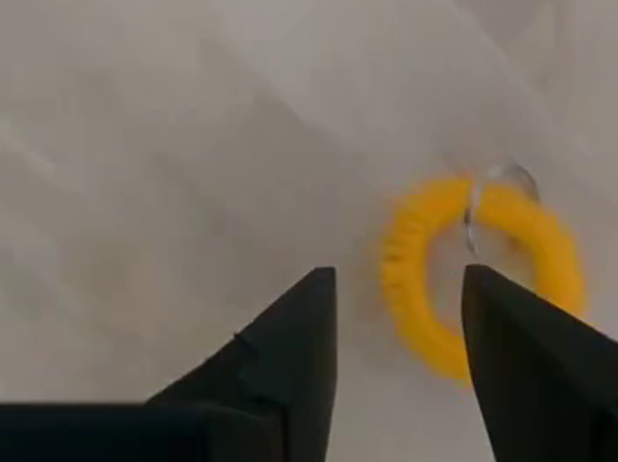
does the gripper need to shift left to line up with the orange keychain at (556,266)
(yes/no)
No
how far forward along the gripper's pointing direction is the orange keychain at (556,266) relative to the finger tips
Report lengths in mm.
27
